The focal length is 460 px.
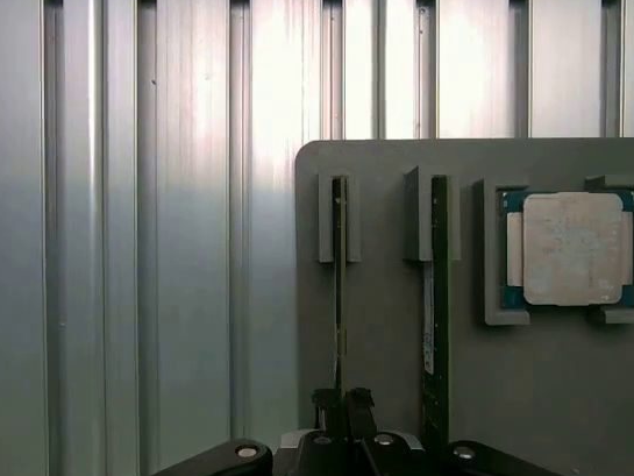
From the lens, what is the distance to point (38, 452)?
192 millimetres

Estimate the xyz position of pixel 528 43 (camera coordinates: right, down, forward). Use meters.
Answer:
(0.091, -0.083, 0.199)

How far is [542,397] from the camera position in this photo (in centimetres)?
18.7

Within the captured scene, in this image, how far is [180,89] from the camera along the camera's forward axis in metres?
0.20

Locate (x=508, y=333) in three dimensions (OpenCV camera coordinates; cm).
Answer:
(7.9, 3.9, 18.7)

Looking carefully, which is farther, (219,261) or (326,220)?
(219,261)

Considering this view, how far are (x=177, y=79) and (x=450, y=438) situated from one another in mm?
190

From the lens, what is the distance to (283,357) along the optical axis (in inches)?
7.56

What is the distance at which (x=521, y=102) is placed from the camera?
19.9 centimetres

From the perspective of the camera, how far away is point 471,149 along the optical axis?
0.626ft

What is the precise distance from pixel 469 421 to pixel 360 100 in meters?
0.14

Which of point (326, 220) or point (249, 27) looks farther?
point (249, 27)

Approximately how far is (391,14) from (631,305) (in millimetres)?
153

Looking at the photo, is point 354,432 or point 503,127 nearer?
point 354,432

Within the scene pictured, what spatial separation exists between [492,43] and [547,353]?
0.13m

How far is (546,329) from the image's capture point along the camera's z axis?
0.616 ft

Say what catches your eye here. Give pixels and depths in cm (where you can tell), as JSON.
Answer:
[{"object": "grey holder", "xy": [391, 355], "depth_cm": 18.7}, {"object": "square silver processor", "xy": [571, 250], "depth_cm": 17.6}, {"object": "ram", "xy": [339, 307]}, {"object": "green expansion card", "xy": [436, 320], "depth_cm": 16.9}]

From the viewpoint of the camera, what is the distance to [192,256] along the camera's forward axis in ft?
0.64
